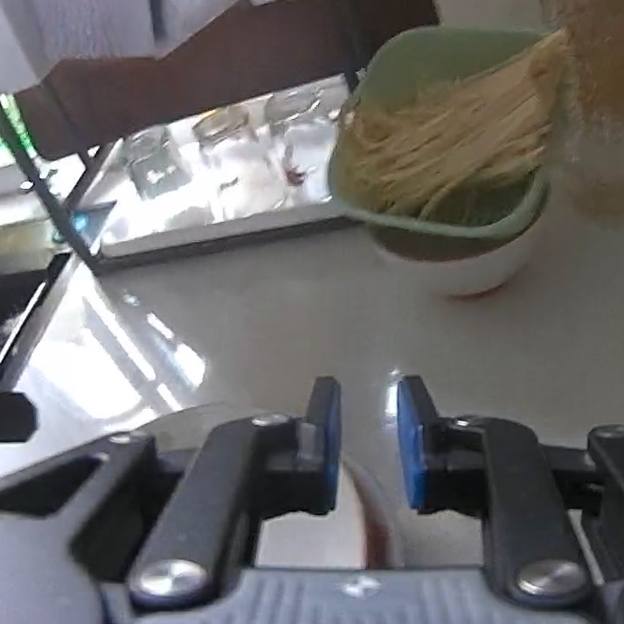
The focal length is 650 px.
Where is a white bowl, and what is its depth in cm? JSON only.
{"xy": [472, 273], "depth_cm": 37.5}
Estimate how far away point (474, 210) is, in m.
0.361
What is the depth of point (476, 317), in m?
0.412
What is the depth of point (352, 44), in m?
0.431
